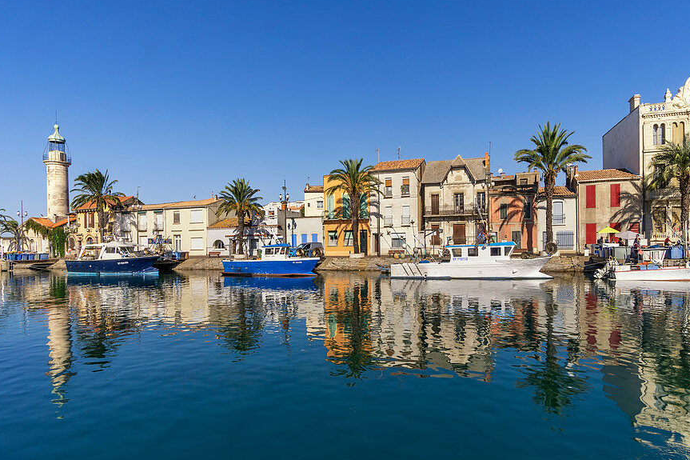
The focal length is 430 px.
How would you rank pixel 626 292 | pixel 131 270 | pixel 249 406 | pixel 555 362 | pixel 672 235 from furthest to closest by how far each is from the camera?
1. pixel 131 270
2. pixel 672 235
3. pixel 626 292
4. pixel 555 362
5. pixel 249 406

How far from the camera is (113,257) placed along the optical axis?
54113 mm

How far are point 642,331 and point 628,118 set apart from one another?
4197 cm

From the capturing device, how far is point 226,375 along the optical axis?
1253cm

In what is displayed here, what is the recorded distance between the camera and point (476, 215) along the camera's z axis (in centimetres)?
5020

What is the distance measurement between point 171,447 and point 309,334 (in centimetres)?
949

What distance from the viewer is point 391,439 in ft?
27.3

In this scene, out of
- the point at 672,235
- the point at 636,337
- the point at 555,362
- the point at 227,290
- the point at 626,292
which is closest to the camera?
the point at 555,362

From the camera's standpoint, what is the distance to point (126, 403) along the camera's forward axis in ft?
35.1

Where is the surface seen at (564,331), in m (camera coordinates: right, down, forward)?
(8.59, 3.96, 16.60)

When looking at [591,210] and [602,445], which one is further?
[591,210]

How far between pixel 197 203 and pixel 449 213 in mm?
38020

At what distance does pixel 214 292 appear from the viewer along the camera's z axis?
33362 mm

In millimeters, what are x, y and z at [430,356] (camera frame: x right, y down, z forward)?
(2757, 4032, 13874)

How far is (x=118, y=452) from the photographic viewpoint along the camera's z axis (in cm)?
829

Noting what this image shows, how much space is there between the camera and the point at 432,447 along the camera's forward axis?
7.96 meters

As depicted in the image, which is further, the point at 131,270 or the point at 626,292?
the point at 131,270

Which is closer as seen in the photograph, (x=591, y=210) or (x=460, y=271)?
(x=460, y=271)

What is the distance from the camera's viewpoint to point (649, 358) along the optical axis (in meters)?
12.7

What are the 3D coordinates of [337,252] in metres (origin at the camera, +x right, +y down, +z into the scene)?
(-0.93, 2.82, 55.28)

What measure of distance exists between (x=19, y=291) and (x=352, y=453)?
40.5 meters

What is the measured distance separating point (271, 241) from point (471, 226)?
82.3 ft

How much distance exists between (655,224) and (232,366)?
47998 millimetres
